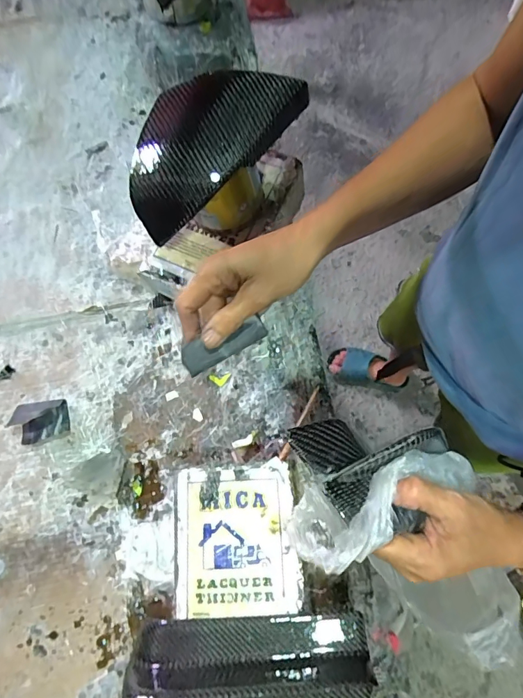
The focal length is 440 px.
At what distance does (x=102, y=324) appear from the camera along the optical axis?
70.7cm

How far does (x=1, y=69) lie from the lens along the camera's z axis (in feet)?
2.549

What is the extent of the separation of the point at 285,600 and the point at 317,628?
0.044 m

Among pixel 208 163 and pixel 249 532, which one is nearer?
pixel 208 163

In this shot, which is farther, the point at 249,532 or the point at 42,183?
the point at 42,183

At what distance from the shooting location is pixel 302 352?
68.3cm

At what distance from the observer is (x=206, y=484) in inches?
21.83

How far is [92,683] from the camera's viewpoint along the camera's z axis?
1.938ft

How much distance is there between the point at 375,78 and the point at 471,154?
4.970 ft

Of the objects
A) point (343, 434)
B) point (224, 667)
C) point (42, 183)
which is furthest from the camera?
point (42, 183)

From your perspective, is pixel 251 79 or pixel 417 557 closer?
pixel 417 557

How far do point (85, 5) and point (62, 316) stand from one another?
23.97 inches

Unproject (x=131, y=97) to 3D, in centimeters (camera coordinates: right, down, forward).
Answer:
(-23.1, -44.6, 76.9)

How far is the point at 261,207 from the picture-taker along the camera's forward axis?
59.9cm

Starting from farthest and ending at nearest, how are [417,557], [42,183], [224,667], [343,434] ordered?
[42,183], [224,667], [343,434], [417,557]

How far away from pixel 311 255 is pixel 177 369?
1.297ft

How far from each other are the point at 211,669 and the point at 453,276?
479 mm

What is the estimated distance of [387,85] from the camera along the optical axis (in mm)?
1612

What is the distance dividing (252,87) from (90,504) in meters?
0.597

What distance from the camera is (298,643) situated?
0.487 metres

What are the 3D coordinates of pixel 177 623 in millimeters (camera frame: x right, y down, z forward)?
(-97, 317, 515)

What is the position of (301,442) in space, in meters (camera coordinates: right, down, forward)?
(0.029, 0.069, 0.328)

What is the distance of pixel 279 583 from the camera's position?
0.516 meters
